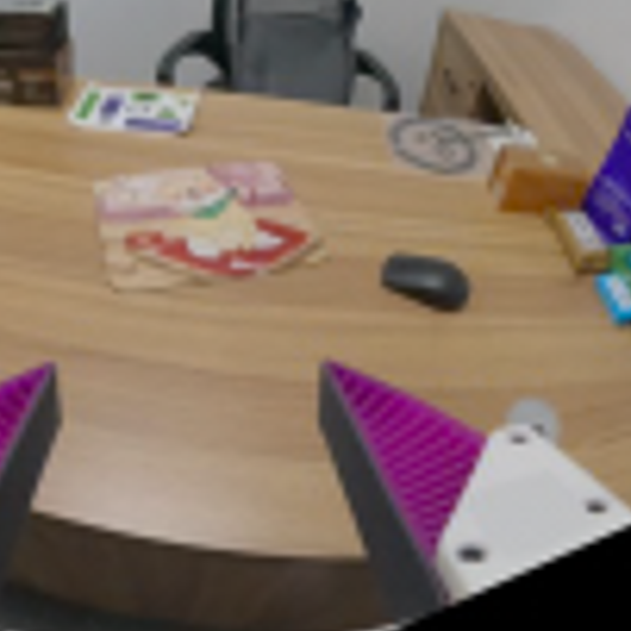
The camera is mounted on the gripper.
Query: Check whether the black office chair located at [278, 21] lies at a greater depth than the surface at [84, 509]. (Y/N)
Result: Y
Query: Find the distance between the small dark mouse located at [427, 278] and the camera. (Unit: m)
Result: It's about 0.627 metres away.
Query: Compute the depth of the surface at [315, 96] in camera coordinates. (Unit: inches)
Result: Estimated at 52.9 inches.
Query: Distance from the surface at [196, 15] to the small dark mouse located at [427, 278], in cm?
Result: I'd say 162.6 centimetres.
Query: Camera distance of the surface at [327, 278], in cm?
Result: Looks like 63.9 centimetres.
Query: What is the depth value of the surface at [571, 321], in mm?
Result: The depth is 657 millimetres.
